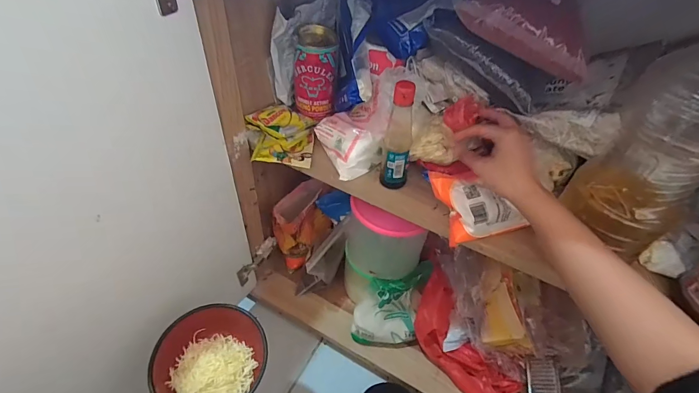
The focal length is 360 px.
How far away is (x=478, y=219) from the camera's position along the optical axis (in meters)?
0.469

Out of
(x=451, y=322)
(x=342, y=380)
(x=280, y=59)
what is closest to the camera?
(x=280, y=59)

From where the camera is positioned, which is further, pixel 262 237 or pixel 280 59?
pixel 262 237

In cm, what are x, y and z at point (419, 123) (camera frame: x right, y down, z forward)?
(10.5, -10.9, 53.9)

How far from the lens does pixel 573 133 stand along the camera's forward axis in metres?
0.434

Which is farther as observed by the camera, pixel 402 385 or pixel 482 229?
pixel 402 385

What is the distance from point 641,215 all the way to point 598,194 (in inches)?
1.66

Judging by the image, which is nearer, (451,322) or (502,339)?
(502,339)

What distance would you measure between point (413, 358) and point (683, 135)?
1.969ft

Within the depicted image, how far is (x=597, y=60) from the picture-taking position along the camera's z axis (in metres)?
0.484

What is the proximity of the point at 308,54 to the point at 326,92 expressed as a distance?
0.068 metres

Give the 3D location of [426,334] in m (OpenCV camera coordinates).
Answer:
(0.148, 0.265, 0.694)

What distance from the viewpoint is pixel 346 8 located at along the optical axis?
21.99 inches

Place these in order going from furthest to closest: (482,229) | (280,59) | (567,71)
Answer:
(280,59)
(482,229)
(567,71)

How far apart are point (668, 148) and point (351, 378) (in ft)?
2.204

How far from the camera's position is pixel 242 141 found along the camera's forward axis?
1.875ft

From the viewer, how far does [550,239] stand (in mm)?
368

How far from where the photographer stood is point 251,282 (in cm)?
77.4

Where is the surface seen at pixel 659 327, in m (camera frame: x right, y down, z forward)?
(0.263, 0.111, 0.306)

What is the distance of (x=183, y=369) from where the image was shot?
1.642 ft

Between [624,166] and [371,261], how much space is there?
42.2 centimetres

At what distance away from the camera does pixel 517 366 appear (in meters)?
0.654

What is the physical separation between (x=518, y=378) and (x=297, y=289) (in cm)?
47.2
